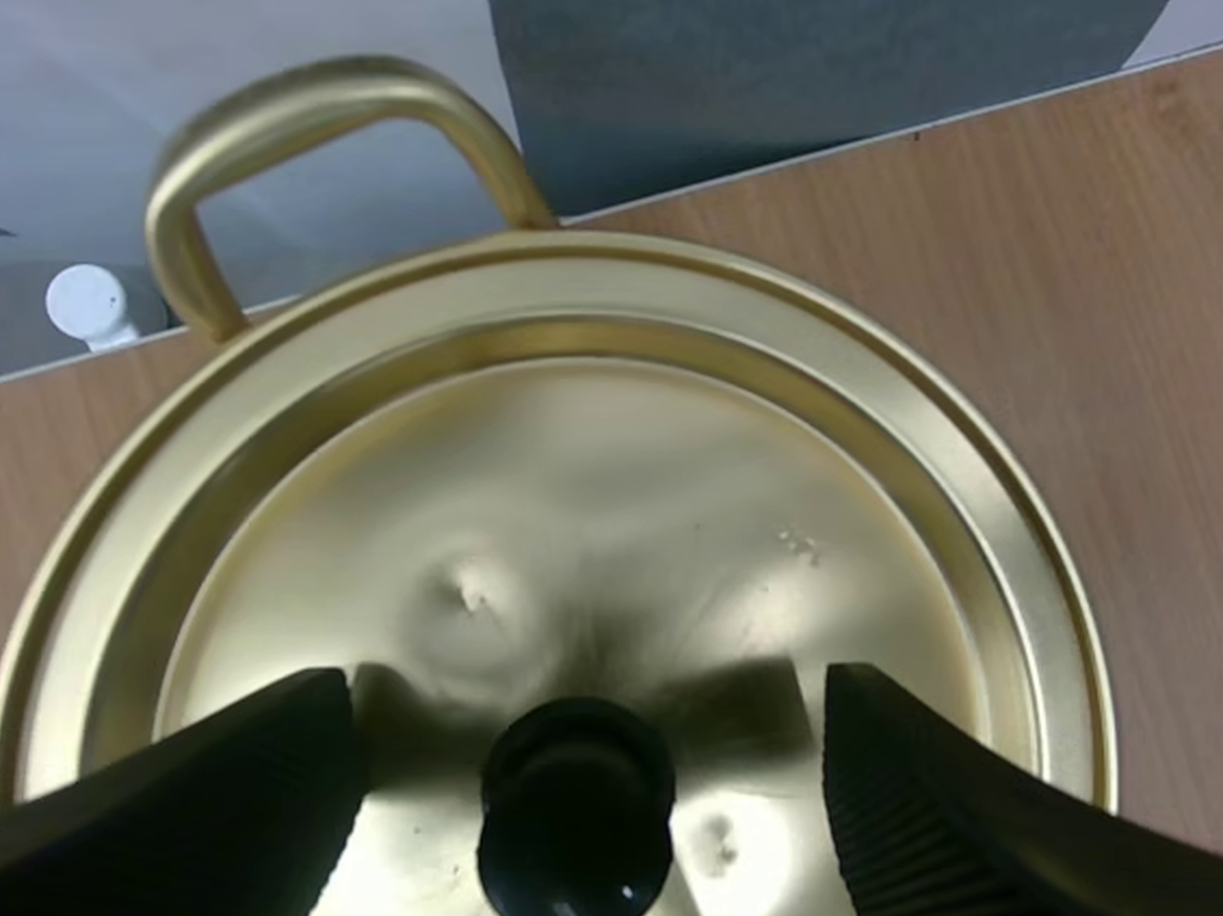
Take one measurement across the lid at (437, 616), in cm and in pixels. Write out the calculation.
Real size ≈ 16.3 cm
Opposite edges: (21, 615), (1090, 619)
Size in pixels = √((1090 - 21)² + (619 - 615)²) = 1069 px
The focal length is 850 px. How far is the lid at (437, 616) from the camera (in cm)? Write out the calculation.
Depth = focal length × real size / size in pixels = 850 × 16.3 / 1069 = 13.0 cm
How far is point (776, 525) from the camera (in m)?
0.140
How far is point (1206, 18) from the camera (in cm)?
21.0
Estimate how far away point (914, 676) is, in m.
0.142
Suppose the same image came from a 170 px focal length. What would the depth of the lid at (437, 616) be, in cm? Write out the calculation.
Depth = focal length × real size / size in pixels = 170 × 16.3 / 1069 = 2.6 cm
